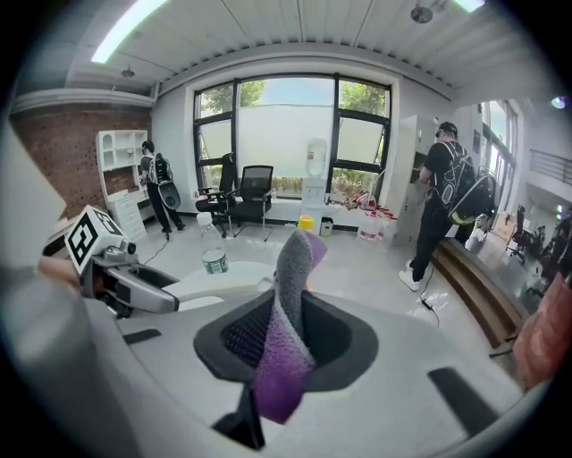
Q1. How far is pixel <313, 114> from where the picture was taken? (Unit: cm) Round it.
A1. Roughly 183cm.

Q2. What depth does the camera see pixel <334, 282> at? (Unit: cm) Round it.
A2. It's roughly 125cm from the lens.

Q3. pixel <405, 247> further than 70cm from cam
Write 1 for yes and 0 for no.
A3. 1

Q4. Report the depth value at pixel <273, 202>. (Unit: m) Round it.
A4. Maybe 2.23m.

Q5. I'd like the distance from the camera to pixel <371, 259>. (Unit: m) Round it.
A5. Roughly 1.53m from the viewpoint.

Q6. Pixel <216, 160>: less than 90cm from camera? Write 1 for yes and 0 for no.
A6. 0

